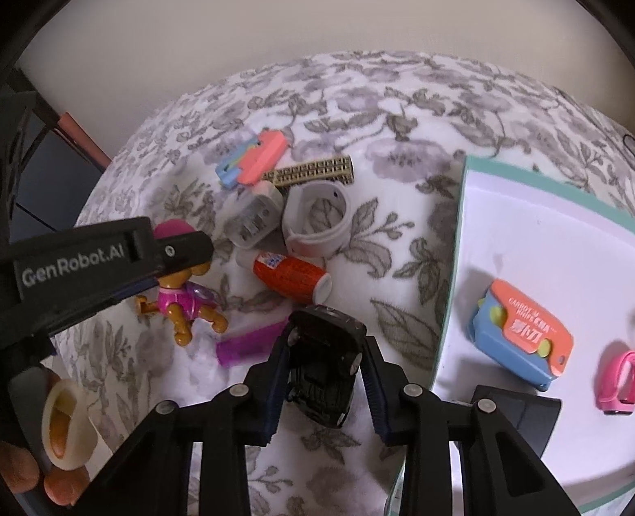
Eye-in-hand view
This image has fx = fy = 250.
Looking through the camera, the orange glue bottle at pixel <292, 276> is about 0.15 meters away.
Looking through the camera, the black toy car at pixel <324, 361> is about 0.10 meters away.
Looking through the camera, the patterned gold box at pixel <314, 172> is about 0.19 meters away.
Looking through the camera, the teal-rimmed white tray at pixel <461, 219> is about 0.13 meters away.
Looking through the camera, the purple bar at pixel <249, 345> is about 0.15 meters away.
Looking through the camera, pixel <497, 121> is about 0.18 meters away.
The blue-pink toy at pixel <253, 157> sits 0.22 meters from the camera.
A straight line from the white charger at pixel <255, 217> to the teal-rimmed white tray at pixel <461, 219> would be 0.13 meters long.
